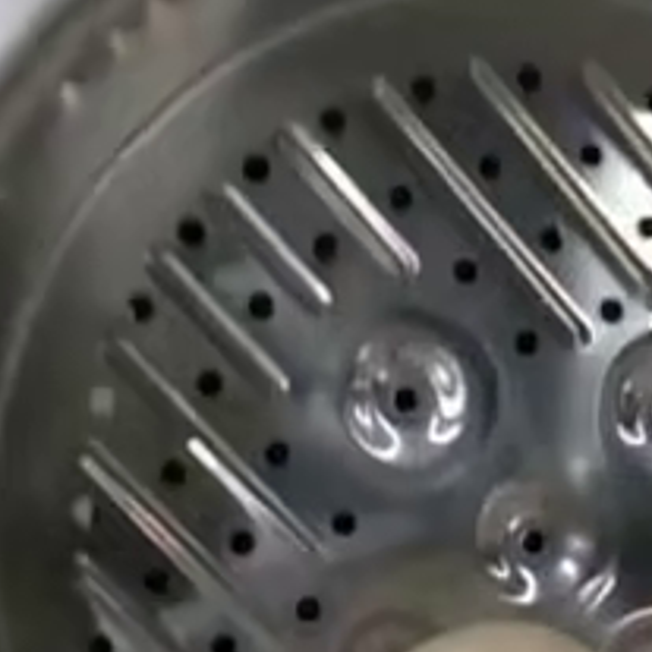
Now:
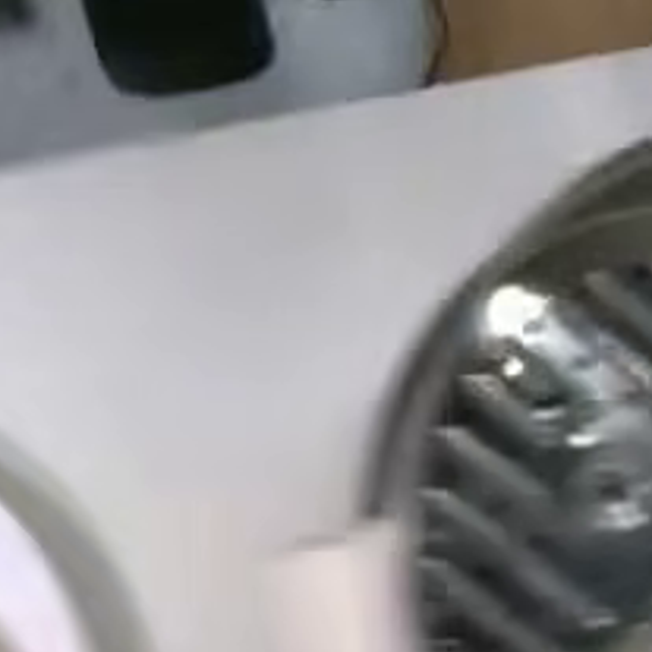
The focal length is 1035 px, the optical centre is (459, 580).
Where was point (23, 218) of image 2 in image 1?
out of view
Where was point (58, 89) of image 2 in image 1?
out of view
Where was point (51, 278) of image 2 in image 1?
out of view
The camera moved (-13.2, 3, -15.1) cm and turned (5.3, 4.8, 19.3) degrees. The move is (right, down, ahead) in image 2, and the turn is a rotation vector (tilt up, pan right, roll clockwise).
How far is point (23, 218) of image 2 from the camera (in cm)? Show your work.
In image 1: out of view, so can't triangulate
Depth ≈ 49.6 cm
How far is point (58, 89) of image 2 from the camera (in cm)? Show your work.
In image 1: out of view, so can't triangulate
Depth ≈ 98.7 cm
